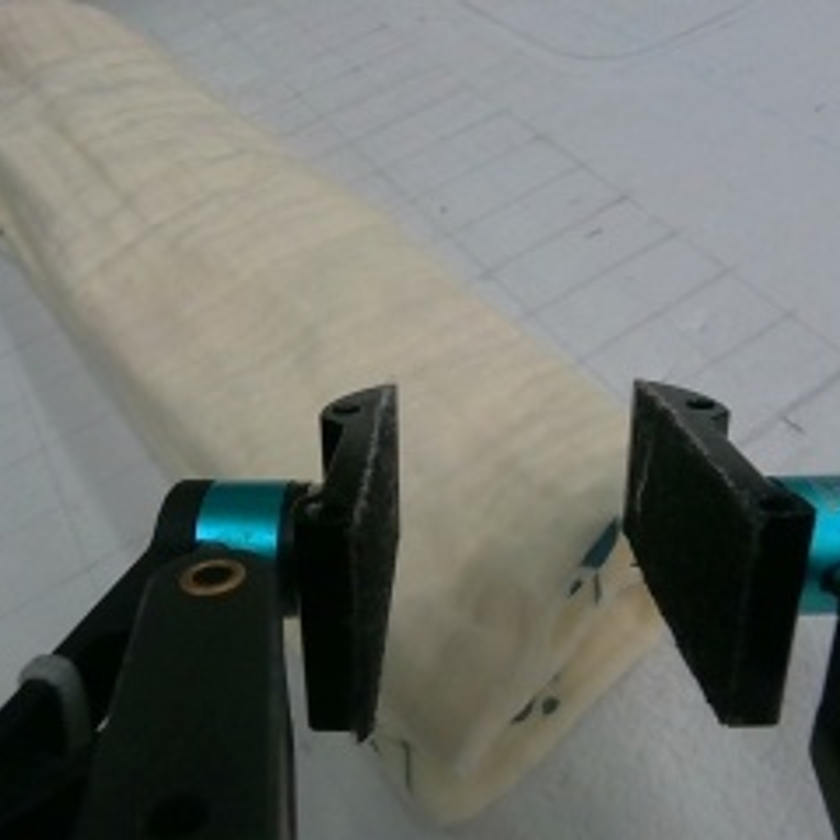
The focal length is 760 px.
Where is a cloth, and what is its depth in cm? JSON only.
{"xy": [250, 299], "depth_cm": 18.4}
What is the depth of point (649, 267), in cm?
19.7
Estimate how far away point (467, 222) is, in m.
0.21
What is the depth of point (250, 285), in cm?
18.6
